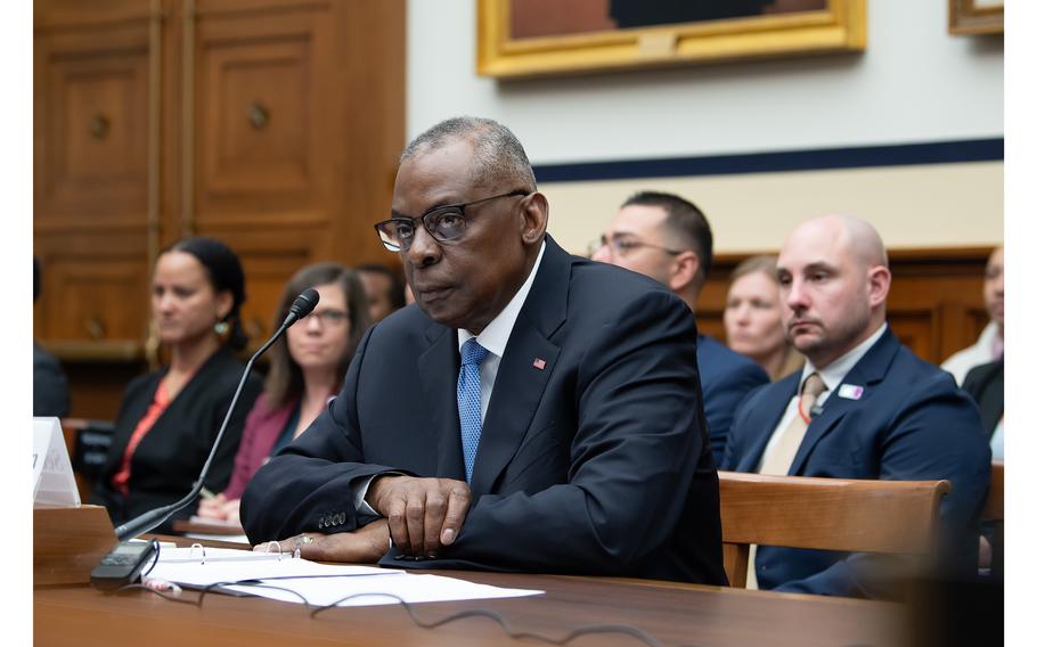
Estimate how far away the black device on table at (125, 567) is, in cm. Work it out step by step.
Edges: (102, 588), (153, 540)
Physical span ≈ 6.6 cm
Apparent span = √((153 − 102)² + (588 − 540)²) = 70 px
Focal length ≈ 2380 px
Depth = focal length × physical span / apparent span = 2380 × 6.6 / 70 = 224.4 cm
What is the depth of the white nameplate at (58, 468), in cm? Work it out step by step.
Edges: (54, 417), (56, 507)
Physical span ≈ 8.9 cm
Apparent span = √((56 − 54)² + (507 − 417)²) = 90 px
Depth = focal length × physical span / apparent span = 2380 × 8.9 / 90 = 235.4 cm
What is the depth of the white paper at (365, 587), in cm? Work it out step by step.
Edges: (227, 587), (544, 593)
Physical span ≈ 30.1 cm
Apparent span = √((544 − 227)² + (593 − 587)²) = 317 px
Depth = focal length × physical span / apparent span = 2380 × 30.1 / 317 = 226.0 cm
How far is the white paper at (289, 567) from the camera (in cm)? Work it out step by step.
Edges: (148, 572), (403, 572)
Physical span ≈ 25.7 cm
Apparent span = 403 − 148 = 255 px
Depth = focal length × physical span / apparent span = 2380 × 25.7 / 255 = 239.9 cm
